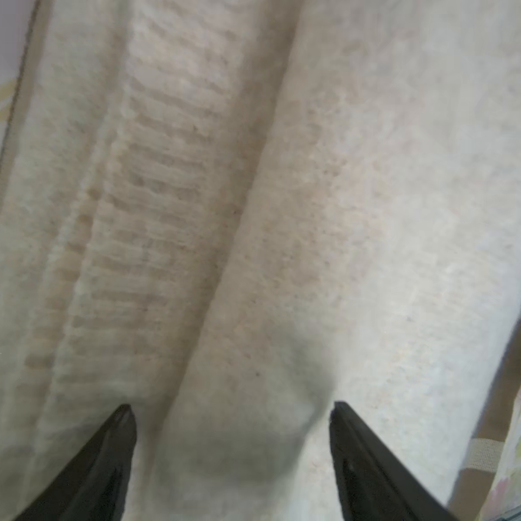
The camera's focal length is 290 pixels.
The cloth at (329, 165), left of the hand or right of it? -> right
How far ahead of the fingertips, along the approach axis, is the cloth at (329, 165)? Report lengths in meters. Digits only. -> 0.017
